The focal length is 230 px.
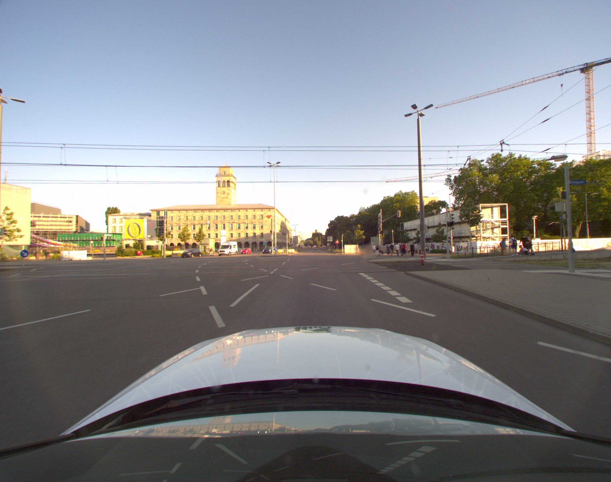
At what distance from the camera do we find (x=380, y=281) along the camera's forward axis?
8.54m

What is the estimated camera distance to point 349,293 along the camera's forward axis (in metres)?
6.56

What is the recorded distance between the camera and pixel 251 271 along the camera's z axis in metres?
13.2

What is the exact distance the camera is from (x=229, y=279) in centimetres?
999

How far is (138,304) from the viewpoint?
5930 mm

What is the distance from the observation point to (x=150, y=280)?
9.95 m

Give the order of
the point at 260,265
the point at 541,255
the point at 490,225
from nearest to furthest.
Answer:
the point at 260,265, the point at 541,255, the point at 490,225

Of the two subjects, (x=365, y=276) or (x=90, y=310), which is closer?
(x=90, y=310)

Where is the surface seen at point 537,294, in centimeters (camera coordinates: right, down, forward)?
(551, 131, 554)

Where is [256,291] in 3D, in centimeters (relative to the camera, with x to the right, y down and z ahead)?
(-169, 160, 724)

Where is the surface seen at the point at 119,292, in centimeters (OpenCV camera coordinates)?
(-610, 169, 734)

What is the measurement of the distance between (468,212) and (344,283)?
64.3 feet

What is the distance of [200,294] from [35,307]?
12.5 feet

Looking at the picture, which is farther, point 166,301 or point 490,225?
point 490,225

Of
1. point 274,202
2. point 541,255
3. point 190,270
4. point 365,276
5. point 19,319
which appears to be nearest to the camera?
point 19,319

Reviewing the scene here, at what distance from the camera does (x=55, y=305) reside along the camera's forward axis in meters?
5.91

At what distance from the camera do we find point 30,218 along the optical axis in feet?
145

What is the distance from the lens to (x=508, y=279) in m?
7.44

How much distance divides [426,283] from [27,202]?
6892cm

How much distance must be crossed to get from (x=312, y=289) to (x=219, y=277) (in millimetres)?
5439

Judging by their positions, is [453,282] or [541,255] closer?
[453,282]

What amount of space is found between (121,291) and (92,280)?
447cm

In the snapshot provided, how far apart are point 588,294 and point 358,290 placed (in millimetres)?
5318
